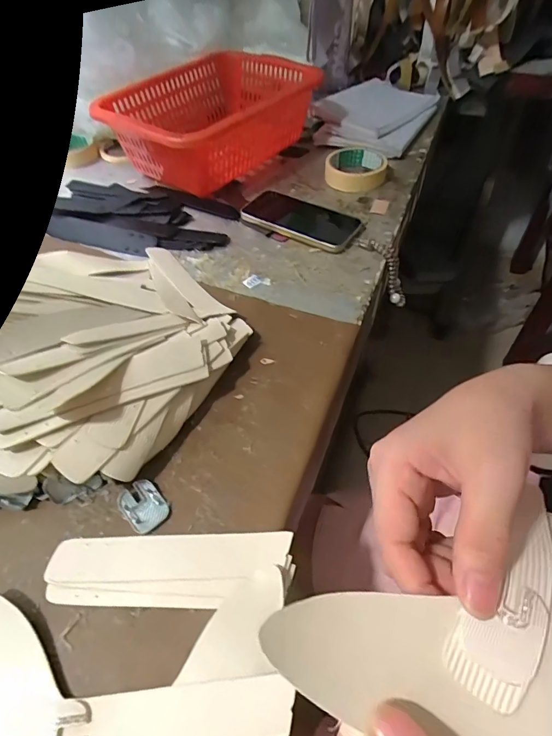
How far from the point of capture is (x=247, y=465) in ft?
1.182

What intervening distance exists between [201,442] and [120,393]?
0.268 ft

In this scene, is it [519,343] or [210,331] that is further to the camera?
[519,343]

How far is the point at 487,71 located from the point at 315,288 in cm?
67.3

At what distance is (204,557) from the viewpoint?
31.3 cm

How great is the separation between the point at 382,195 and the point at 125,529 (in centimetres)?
54.6

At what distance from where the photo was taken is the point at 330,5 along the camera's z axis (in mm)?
709

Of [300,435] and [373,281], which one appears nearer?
[300,435]

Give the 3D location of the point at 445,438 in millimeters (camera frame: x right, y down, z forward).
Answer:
(81, 34, 203)

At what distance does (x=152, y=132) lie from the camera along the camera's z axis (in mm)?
544

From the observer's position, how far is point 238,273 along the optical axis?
52.3 cm

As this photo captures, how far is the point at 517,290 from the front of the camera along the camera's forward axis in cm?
149.9

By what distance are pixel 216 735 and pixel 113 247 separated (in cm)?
53.0

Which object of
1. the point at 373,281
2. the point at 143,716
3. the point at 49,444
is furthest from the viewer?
the point at 373,281

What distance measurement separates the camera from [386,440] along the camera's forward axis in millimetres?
216

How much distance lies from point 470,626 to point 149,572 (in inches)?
8.66

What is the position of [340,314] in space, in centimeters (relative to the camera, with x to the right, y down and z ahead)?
(7.1, -5.9, 46.8)

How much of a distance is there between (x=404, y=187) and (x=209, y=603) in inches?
23.82

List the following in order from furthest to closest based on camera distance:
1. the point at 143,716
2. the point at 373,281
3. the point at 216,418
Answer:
the point at 373,281 → the point at 216,418 → the point at 143,716

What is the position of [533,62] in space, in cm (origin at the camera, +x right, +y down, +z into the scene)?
(49.9, -59.3, 81.8)

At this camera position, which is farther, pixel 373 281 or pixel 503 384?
pixel 373 281

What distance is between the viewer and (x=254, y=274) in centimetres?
51.6

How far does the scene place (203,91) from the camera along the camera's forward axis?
0.723m
